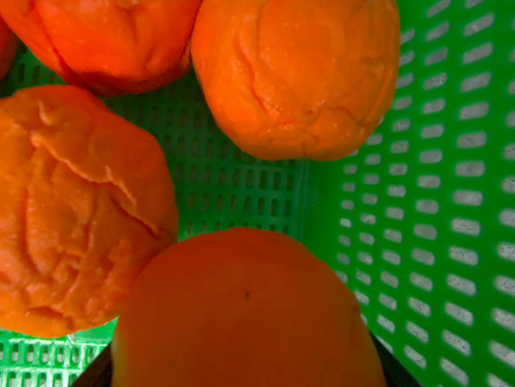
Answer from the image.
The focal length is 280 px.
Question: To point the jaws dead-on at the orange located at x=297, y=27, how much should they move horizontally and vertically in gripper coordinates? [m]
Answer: Right by 0.015 m; up by 0.088 m

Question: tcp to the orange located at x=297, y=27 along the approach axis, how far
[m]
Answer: 0.023 m

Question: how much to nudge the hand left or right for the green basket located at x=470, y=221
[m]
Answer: Right by 0.063 m

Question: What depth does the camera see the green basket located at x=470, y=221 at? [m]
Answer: 0.078 m

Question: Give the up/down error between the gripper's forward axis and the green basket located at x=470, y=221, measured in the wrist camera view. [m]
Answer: Up by 0.043 m

